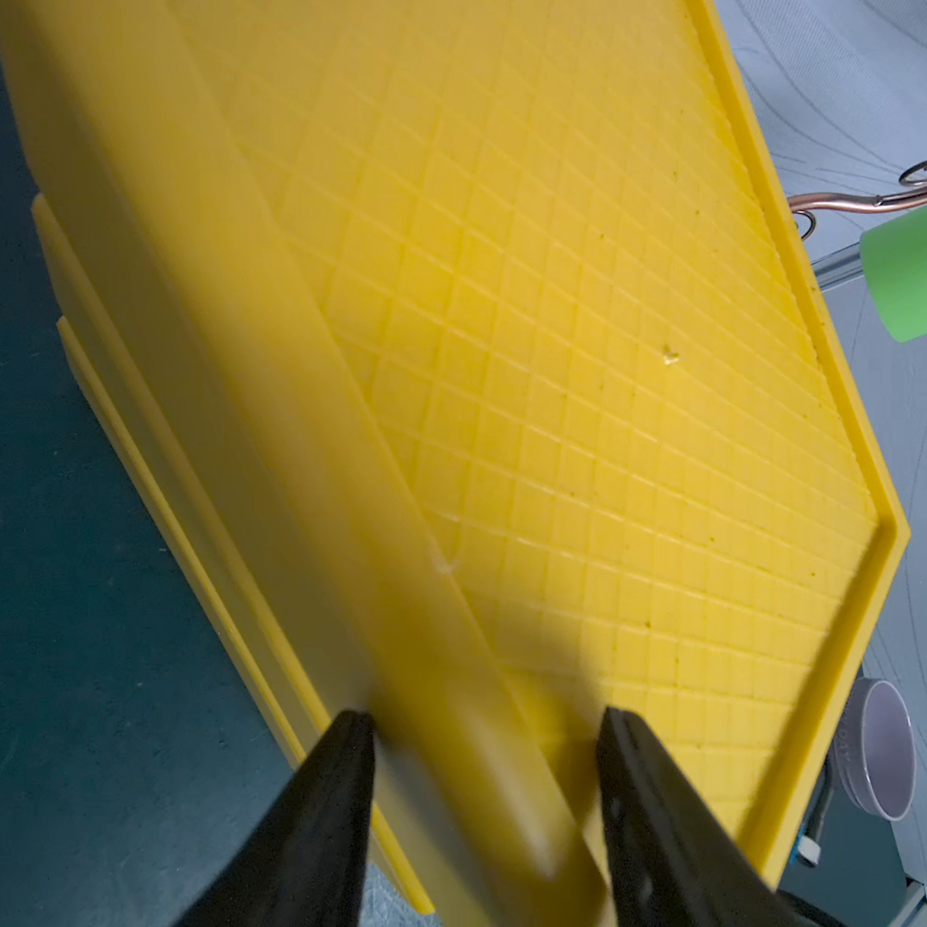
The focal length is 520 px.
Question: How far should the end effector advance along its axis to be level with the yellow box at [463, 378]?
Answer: Approx. 1.0in.

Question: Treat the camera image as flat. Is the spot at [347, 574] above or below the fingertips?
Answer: Above.

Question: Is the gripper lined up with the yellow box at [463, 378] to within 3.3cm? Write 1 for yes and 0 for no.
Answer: 0

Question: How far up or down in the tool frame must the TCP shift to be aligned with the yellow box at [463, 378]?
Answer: 2.3in up.

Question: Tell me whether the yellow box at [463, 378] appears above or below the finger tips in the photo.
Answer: Above.

